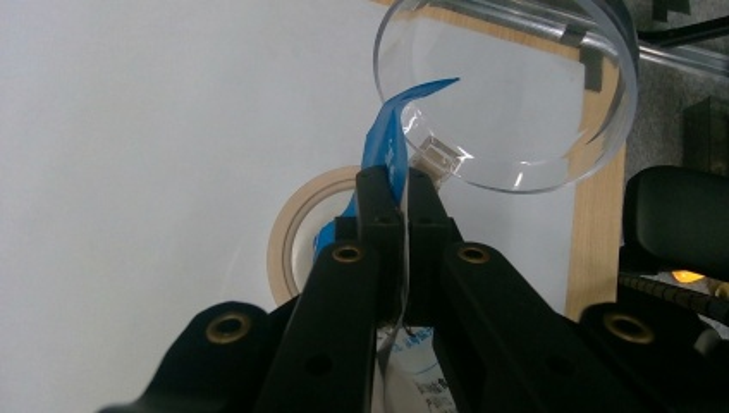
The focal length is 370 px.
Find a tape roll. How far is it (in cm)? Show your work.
Position in the image: (289, 257)
Edge pixels: (270, 288), (332, 171)
Span in pixels = √((332 − 270)² + (288 − 171)²) = 132 px
Real span ≈ 5.5 cm
Distance from the camera = focal length × real span / span in pixels = 370 × 5.5 / 132 = 15.4 cm
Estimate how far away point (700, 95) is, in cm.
112.2
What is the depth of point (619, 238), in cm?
28.8
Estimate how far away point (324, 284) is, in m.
0.07
